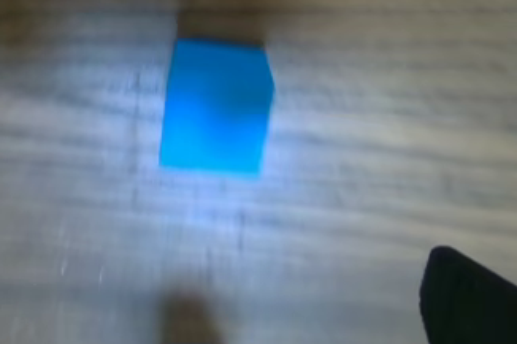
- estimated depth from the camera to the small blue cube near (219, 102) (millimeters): 127
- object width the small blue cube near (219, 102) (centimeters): 2.5
